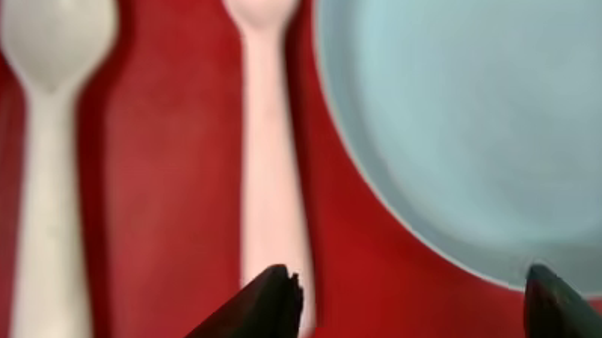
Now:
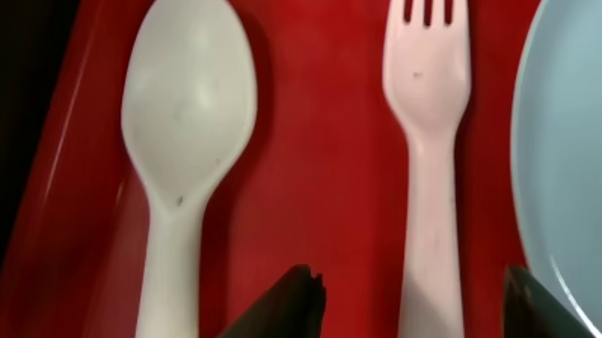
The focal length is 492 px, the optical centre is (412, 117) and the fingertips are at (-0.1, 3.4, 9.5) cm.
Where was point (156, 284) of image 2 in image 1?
[36, 156]
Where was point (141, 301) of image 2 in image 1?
[23, 170]
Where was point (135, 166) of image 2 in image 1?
[12, 65]
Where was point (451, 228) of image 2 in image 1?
[283, 101]
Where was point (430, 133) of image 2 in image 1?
[263, 33]
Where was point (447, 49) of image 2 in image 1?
out of view
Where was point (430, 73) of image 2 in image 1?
out of view
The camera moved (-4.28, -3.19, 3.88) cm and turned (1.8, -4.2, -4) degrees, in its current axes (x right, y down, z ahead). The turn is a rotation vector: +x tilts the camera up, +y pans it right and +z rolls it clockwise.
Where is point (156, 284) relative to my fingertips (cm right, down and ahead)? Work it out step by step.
Match in image 1: (36, 156)
Lens distortion: small
Without the rotation = (36, 156) rotated by (-1.8, 4.2, 4) degrees = (87, 145)
Parallax in y = 145 − 284 = -139 px
Pixels from centre = 145 − 117 = 28 px
Depth = (focal length × move down − pixels from centre × move ahead) ÷ parallax = (492 × (-3.19) − 28 × 3.88) ÷ (-139) = (-1569.48 − 108.64) ÷ (-139) = -1678.12 ÷ (-139) = 12.1 cm
Right of the camera = (x − centre x) × depth ÷ focal length = (156 − 412) × 12.1 ÷ 492 = -6.3 cm
Down from the camera = (y − centre y) × depth ÷ focal length = (284 − 117) × 12.1 ÷ 492 = 4.1 cm
From the fingertips = (right, down, depth) − fingertips = (-6.3, 4.1, 12.1) − (-0.1, 3.4, 9.5) = (-6.2, 0.7, 2.6) cm
Between the fingers? no
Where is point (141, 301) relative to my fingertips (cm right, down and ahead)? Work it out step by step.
Match in image 1: (23, 170)
Lens distortion: small
Without the rotation = (23, 170) rotated by (-1.8, 4.2, 4) degrees = (74, 158)
Parallax in y = 158 − 301 = -143 px
Pixels from centre = 158 − 117 = 41 px
Depth = (focal length × move down − pixels from centre × move ahead) ÷ parallax = (492 × (-3.19) − 41 × 3.88) ÷ (-143) = (-1569.48 − 159.08) ÷ (-143) = -1728.56 ÷ (-143) = 12.1 cm
Right of the camera ≈ -6.8 cm
Down from the camera ≈ 4.6 cm
From the fingertips = (right, down, depth) − fingertips = (-6.8, 4.6, 12.1) − (-0.1, 3.4, 9.5) = (-6.7, 1.2, 2.6) cm
Between the fingers? no
